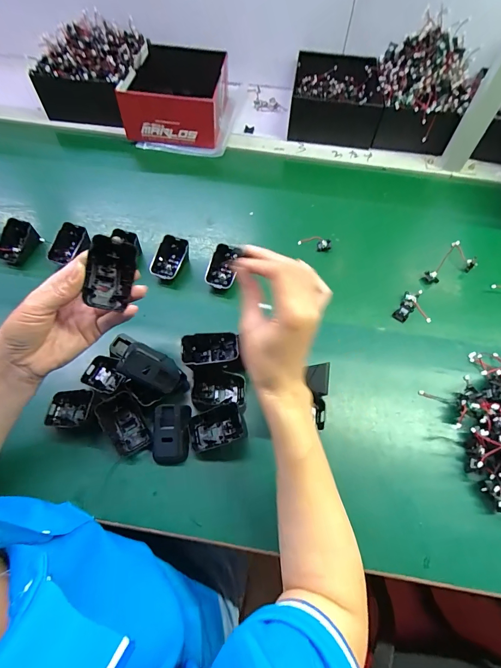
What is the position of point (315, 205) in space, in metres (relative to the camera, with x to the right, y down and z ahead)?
(0.125, -0.242, 0.629)

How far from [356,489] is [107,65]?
905mm

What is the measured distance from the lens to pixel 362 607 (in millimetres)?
265

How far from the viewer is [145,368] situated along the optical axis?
38.1 cm

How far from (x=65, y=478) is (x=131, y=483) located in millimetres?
80

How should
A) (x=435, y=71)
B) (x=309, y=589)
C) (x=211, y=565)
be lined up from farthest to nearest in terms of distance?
(x=435, y=71), (x=211, y=565), (x=309, y=589)

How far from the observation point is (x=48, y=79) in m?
0.685

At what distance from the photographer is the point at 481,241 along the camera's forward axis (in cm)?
58.0

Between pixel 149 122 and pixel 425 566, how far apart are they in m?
0.841

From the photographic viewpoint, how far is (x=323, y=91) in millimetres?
801

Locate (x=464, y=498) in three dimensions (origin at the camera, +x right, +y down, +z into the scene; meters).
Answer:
(0.247, 0.190, 0.377)

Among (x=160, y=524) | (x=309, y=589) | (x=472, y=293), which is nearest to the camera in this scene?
(x=309, y=589)

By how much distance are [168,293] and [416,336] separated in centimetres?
38.0

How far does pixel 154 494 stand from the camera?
37.4 centimetres

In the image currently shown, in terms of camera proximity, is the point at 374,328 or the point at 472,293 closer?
the point at 374,328

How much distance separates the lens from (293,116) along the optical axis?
27.06 inches

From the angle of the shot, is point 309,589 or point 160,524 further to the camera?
point 160,524

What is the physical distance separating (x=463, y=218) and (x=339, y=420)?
0.465m

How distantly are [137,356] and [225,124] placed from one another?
621mm

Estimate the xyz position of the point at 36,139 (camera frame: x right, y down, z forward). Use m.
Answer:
(-0.474, -0.431, 0.745)

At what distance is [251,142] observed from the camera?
72.5 centimetres

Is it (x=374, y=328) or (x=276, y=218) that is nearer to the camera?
(x=374, y=328)

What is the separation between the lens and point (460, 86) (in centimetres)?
63.1
